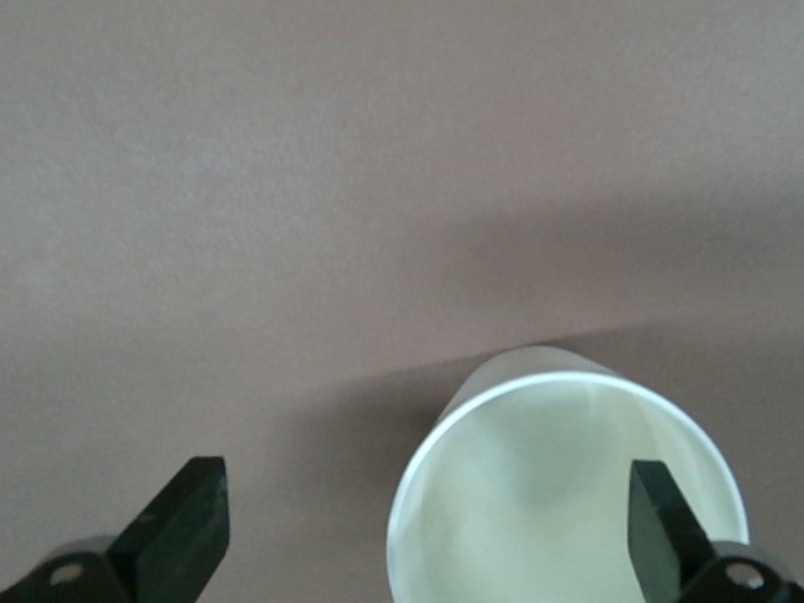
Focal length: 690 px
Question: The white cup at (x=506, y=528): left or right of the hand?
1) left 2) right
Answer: 2

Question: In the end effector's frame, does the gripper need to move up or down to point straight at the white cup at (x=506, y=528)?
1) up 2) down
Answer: 2

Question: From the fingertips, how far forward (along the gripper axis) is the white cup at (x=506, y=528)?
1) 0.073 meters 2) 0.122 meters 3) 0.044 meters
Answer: 3

